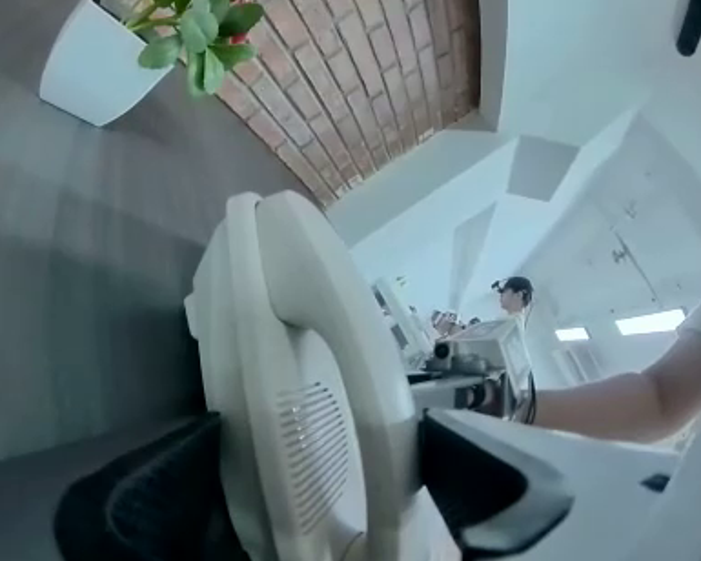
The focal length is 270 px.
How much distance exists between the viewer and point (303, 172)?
78.9 cm

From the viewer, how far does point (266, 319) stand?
0.105 metres

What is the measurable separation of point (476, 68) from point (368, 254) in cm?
73.2

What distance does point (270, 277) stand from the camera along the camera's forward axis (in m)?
0.108

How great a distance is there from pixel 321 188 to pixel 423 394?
0.813 meters

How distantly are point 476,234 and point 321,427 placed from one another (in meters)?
1.947

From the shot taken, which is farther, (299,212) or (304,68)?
(304,68)

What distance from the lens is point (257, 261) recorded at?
0.357ft

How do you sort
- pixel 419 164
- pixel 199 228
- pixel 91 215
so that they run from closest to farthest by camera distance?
pixel 91 215, pixel 199 228, pixel 419 164

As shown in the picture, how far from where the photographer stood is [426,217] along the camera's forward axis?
99.8 centimetres

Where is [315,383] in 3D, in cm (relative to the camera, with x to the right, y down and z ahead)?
(-1.4, 4.5, 11.4)

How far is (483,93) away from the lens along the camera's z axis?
75.2 centimetres

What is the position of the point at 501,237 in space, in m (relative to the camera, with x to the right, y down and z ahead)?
(1.112, -0.309, 1.904)

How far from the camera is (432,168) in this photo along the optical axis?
889 mm

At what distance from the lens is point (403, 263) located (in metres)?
1.276

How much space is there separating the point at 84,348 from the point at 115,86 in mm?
153

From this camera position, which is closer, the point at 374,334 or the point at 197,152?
the point at 374,334

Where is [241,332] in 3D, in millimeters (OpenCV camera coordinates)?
(-43, 21, 101)

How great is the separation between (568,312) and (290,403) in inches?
213.98

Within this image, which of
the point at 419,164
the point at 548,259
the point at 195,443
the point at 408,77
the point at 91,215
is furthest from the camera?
the point at 548,259

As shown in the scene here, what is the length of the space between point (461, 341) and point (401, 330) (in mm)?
1456

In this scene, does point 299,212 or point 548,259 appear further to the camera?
point 548,259

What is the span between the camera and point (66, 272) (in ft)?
0.260
